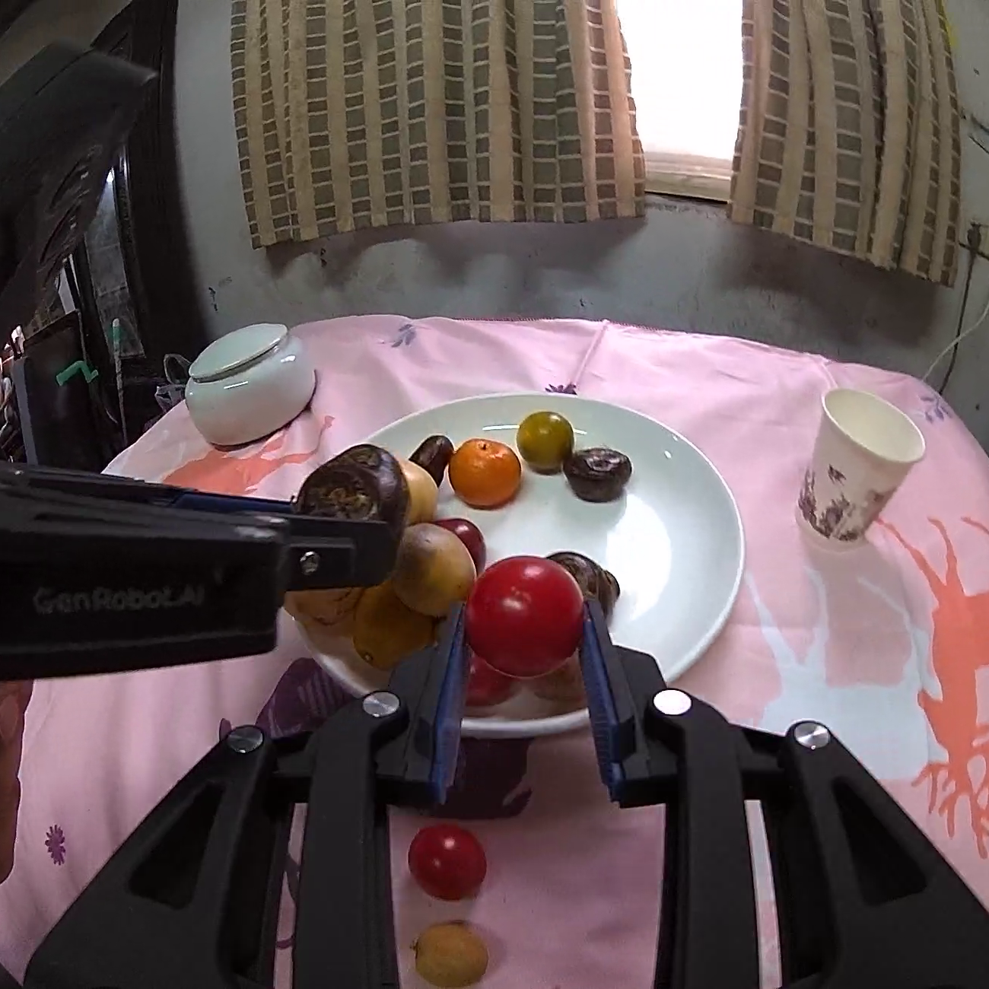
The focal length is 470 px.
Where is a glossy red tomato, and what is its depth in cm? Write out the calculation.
Location: (525, 615)
Edge pixels: (467, 613), (582, 623)
Span in the image = √((582 − 467)² + (623 − 613)²) = 115 px
True span ≈ 2.8 cm
Distance from the camera = focal length × true span ÷ span in the image = 470 × 2.8 ÷ 115 = 11.4 cm
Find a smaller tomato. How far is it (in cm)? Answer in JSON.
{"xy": [447, 862], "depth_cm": 13.0}
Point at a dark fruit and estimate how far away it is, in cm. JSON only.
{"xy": [354, 484], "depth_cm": 13.6}
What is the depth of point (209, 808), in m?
0.048
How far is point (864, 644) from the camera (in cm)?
19.6
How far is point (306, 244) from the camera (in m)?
0.956
